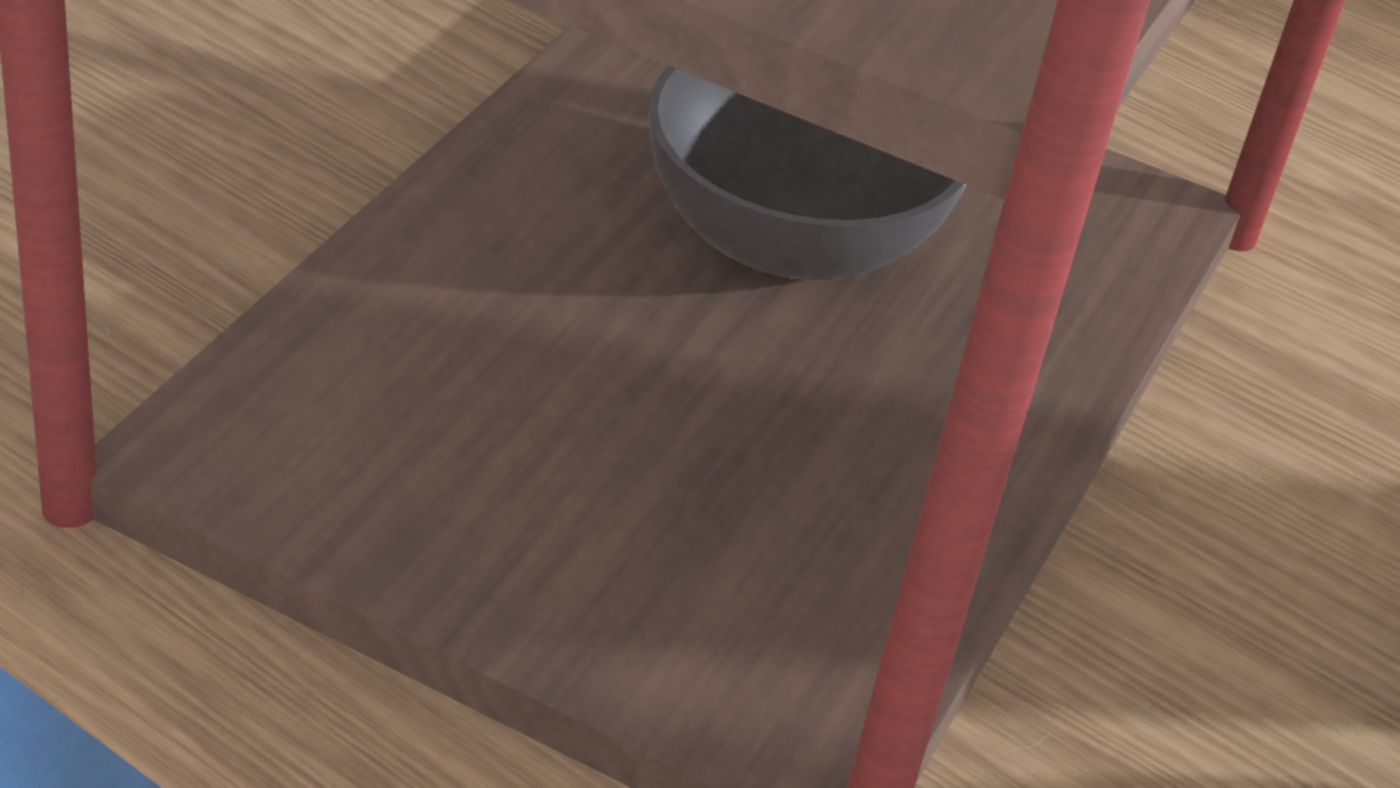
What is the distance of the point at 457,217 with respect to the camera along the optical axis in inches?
29.84

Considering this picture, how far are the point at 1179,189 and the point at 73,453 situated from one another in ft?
1.32

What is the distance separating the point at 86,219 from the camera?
758 millimetres

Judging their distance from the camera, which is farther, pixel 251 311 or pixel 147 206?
pixel 147 206

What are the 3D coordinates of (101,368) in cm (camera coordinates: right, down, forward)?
(-18.4, -0.8, 70.6)

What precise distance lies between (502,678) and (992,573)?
149mm

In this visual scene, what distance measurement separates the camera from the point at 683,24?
1.514ft

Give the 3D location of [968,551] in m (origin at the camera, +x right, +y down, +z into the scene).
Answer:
(0.058, 0.034, 0.498)

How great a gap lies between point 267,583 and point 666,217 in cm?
20.6

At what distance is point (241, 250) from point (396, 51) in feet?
0.43

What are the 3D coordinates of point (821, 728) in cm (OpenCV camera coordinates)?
(3.2, 8.9, 61.5)

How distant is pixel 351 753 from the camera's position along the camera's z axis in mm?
609

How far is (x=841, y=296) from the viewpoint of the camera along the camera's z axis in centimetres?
75.2

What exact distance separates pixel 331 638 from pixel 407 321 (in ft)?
0.40

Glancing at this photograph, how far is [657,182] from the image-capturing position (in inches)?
30.94

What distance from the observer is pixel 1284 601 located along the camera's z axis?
0.70 m

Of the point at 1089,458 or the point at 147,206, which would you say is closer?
the point at 1089,458

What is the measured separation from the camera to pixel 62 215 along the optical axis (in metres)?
0.58

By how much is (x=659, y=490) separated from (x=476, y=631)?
7.8cm

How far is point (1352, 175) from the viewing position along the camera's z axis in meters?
0.87

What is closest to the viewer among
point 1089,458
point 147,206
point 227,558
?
point 227,558

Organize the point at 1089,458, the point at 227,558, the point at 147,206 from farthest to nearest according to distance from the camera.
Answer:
the point at 147,206 → the point at 1089,458 → the point at 227,558

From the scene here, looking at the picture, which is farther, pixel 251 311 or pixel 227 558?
pixel 251 311
